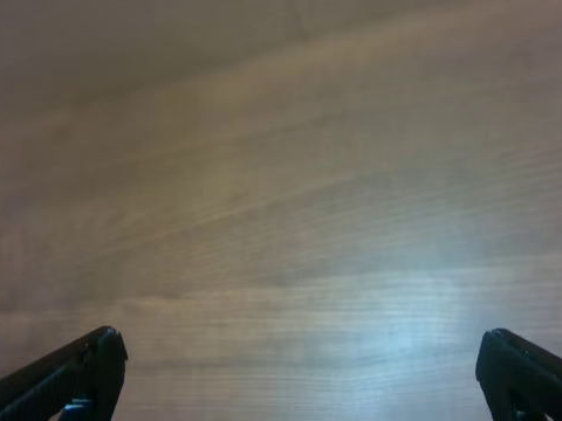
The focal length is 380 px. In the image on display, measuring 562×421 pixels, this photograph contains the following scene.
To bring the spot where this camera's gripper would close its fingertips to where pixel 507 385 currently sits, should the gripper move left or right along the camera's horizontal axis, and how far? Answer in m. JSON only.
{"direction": "right", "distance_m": 0.045}

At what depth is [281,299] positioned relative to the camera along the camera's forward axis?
16.20 inches

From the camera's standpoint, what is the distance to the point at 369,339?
36.3 centimetres

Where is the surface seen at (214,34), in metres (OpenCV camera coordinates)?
(-0.097, -0.261, 0.565)

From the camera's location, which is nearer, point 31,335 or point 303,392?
point 303,392

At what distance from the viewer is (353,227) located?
418 mm

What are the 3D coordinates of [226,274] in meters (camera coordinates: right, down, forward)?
(-0.062, 0.074, 0.447)

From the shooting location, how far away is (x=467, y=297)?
0.348 metres

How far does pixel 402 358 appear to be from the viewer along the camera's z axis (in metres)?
0.346

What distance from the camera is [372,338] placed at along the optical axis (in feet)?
1.190

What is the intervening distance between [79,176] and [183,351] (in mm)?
352

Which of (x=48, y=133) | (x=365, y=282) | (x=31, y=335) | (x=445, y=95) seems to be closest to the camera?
(x=365, y=282)

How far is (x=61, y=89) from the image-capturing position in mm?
673

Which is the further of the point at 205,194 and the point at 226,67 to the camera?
the point at 226,67

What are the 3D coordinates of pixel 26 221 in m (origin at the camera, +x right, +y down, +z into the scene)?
(-0.395, 0.017, 0.608)

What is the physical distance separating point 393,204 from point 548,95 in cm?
21.3

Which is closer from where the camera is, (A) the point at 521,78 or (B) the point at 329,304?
(B) the point at 329,304

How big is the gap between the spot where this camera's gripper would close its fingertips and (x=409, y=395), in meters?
0.292

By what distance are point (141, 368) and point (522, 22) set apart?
0.620 m

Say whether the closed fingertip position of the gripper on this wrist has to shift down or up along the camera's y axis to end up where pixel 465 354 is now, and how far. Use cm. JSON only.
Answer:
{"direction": "down", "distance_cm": 9.5}

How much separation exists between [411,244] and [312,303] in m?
0.120

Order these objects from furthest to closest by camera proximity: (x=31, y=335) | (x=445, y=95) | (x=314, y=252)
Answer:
(x=31, y=335), (x=445, y=95), (x=314, y=252)

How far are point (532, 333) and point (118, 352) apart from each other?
0.349 meters

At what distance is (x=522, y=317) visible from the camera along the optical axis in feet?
1.069

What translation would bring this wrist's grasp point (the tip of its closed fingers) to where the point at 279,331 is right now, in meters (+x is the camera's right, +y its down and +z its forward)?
(-0.006, 0.092, 0.303)

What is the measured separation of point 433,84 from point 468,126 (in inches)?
3.02

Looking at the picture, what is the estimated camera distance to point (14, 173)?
0.674 m
